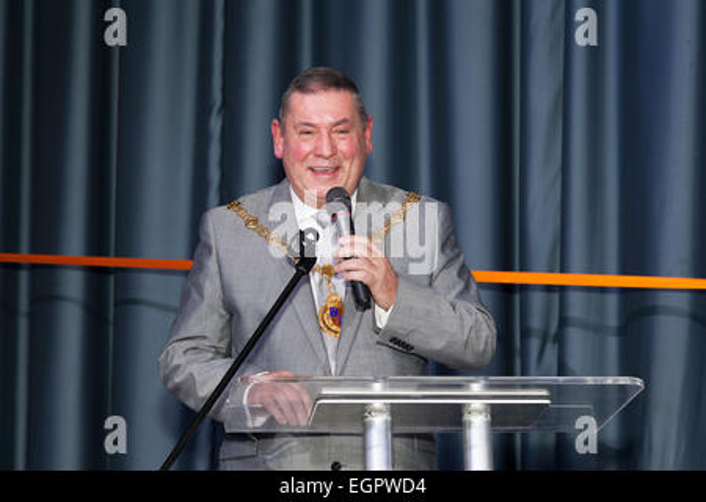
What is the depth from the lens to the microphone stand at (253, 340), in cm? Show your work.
Edge pixels: (312, 230), (169, 470)
True span across the view ≈ 40.3 cm
Span in the image = √((312 − 169)² + (470 − 230)²) = 279 px
Focal length ≈ 2320 px
Distance = focal length × true span ÷ span in the image = 2320 × 40.3 ÷ 279 = 335.1 cm
